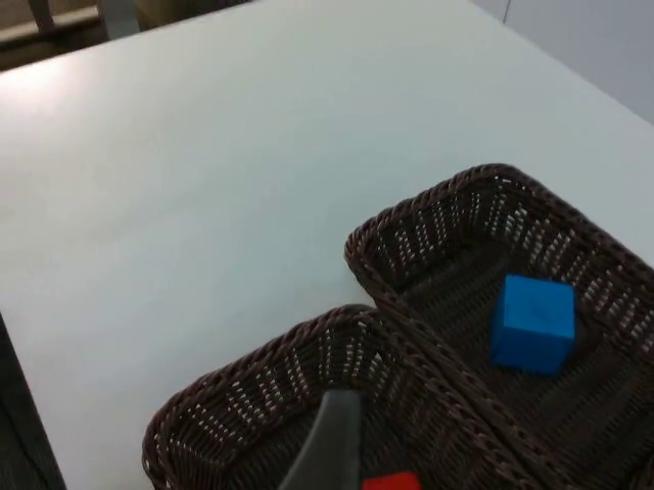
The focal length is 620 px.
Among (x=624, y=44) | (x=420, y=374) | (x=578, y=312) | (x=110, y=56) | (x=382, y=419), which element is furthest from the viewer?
(x=110, y=56)

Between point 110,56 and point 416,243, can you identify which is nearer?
point 416,243

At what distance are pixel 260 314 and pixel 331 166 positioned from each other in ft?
0.657

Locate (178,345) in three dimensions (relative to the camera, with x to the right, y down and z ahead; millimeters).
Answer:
(-119, 67, 502)

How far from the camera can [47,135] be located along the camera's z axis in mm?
662

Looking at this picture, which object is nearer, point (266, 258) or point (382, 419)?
point (382, 419)

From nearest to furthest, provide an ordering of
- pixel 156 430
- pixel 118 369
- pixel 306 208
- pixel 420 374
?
1. pixel 156 430
2. pixel 420 374
3. pixel 118 369
4. pixel 306 208

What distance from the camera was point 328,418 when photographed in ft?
0.329

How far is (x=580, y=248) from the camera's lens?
0.510 m

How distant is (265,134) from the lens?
677 millimetres

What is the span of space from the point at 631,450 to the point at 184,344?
0.341 m

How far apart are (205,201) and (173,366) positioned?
0.184 metres

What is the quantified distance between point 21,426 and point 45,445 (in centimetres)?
2.7

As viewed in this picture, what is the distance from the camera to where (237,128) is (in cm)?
68.2

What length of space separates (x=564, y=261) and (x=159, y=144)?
0.416m

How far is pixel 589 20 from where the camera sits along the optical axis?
729mm

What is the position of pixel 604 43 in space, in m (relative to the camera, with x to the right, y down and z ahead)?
(0.321, -0.253, 0.725)

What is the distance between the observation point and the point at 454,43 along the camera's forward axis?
0.810 meters

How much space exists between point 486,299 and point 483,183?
0.102m

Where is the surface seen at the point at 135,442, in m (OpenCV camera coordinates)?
(-0.136, 0.129, 0.450)

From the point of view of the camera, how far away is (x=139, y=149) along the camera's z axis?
0.653m

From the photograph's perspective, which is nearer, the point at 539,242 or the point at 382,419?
the point at 382,419

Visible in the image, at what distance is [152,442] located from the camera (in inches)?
15.30
